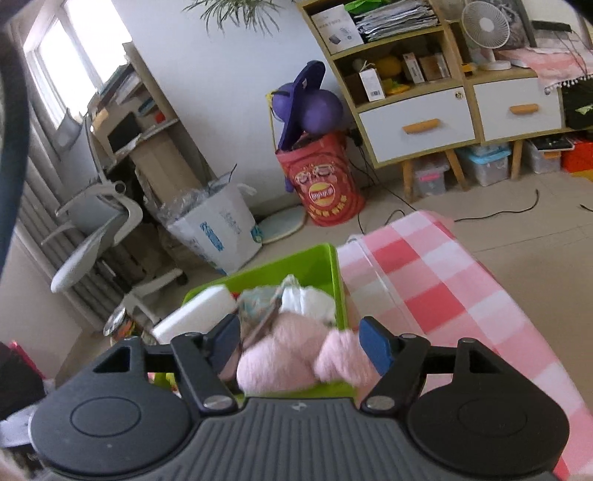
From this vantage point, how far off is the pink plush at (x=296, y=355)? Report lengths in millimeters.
201
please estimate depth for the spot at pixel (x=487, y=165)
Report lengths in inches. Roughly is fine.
30
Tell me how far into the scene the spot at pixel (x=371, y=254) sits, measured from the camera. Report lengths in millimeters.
398
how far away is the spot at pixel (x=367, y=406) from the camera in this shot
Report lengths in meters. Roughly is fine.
0.06
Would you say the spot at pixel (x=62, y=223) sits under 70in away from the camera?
Yes.
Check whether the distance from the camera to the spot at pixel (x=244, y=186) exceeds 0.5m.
Yes.
